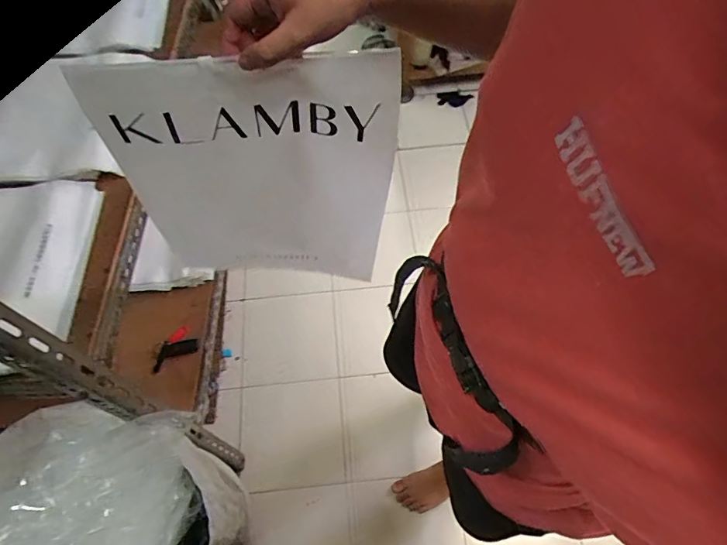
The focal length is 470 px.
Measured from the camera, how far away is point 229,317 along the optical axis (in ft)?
5.188

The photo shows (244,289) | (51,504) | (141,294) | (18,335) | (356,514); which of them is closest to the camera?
(18,335)

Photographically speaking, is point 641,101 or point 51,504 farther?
point 51,504

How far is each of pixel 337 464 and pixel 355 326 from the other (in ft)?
1.463

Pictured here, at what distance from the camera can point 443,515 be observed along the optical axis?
4.227ft

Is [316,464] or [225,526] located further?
[316,464]

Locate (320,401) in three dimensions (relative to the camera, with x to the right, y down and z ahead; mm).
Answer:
(-131, 393, 1435)

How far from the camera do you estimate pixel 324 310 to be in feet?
5.252

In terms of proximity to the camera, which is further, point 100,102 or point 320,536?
point 320,536

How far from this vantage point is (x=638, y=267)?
0.666 ft

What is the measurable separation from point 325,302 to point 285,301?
13.8 cm

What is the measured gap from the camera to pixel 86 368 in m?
0.646

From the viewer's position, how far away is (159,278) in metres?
1.183

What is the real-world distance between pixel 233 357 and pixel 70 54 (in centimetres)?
95.5

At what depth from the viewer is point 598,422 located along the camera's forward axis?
0.838ft

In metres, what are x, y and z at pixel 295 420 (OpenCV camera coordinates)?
(-0.202, 0.441, 1.400)

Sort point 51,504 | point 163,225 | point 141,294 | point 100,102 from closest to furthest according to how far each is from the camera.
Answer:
point 100,102, point 163,225, point 51,504, point 141,294

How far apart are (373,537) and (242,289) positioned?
0.855 metres

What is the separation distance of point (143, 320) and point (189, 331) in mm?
104

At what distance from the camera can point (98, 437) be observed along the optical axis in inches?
29.84

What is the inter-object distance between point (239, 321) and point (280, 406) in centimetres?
33.9

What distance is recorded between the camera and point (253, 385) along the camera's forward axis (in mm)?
1529

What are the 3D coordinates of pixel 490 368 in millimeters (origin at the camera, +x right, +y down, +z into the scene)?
(93, 70, 345)
